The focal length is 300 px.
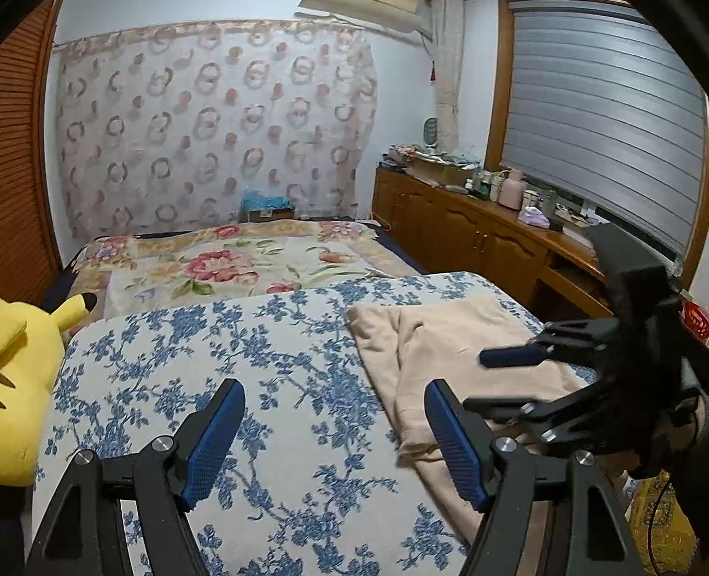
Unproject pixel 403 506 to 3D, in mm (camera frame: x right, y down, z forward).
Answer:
(39, 157, 174)

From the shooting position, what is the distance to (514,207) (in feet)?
5.06

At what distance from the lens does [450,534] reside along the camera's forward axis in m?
0.15

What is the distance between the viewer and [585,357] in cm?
17.3

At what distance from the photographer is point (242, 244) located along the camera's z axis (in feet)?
3.94

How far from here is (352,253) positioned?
1.25 m

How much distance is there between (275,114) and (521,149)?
63.86 inches

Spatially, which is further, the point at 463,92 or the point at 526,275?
the point at 463,92

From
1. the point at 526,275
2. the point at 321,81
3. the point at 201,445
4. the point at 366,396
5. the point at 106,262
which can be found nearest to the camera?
the point at 201,445

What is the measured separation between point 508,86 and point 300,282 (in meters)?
1.90

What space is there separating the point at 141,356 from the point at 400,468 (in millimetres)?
278

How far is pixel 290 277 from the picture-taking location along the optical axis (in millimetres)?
995

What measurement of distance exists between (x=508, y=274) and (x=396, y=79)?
1.71 meters

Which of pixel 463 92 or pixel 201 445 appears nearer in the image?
pixel 201 445

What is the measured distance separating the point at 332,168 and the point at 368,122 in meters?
0.46

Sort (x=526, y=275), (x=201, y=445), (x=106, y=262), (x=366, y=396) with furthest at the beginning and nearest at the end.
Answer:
(x=526, y=275), (x=106, y=262), (x=366, y=396), (x=201, y=445)

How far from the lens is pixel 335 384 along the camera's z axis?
274 mm

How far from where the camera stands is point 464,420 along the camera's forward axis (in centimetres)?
8.6

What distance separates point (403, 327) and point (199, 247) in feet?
3.49

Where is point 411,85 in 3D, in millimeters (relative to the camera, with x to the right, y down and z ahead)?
(488, -1641, 1991)

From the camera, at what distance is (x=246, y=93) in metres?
1.56

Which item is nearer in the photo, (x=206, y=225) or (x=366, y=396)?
(x=366, y=396)

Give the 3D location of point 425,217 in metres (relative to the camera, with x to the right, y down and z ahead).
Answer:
(0.456, -0.453, 1.869)
